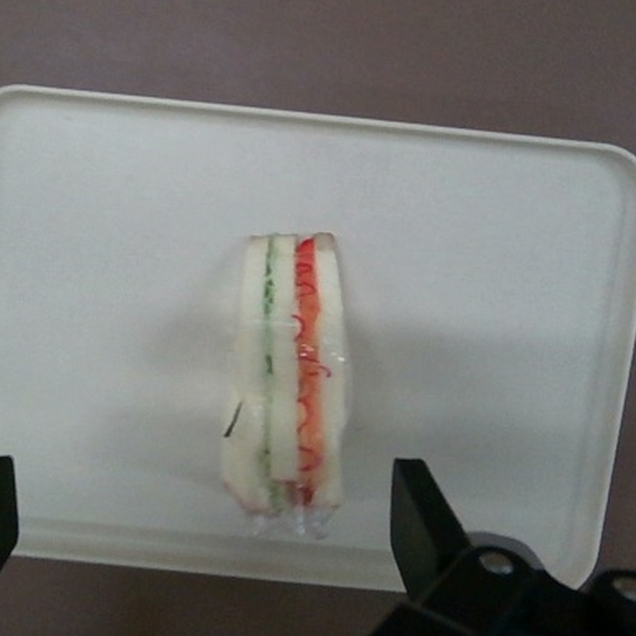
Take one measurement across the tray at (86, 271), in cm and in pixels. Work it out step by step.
True span ≈ 26.6 cm
Edge pixels: (267, 579), (312, 116)
Span in pixels = sqrt((312 - 267)^2 + (579 - 116)^2) = 465 px
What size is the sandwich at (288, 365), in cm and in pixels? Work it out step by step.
True span ≈ 14.0 cm
Edge pixels: (277, 516), (299, 236)
Span in pixels = sqrt((299 - 277)^2 + (516 - 236)^2) = 281 px
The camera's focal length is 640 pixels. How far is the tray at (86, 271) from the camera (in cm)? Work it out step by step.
Distance = focal length * true span / span in pixels = 640 * 26.6 / 465 = 36.6 cm
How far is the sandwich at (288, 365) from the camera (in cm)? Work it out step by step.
Distance = focal length * true span / span in pixels = 640 * 14.0 / 281 = 31.9 cm
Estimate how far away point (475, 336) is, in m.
0.36
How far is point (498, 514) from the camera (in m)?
0.37
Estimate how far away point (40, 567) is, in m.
0.37
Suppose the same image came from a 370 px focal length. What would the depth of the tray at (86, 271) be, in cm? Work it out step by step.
Distance = focal length * true span / span in pixels = 370 * 26.6 / 465 = 21.2 cm
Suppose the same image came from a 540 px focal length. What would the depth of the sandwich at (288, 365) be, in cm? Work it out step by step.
Distance = focal length * true span / span in pixels = 540 * 14.0 / 281 = 26.9 cm
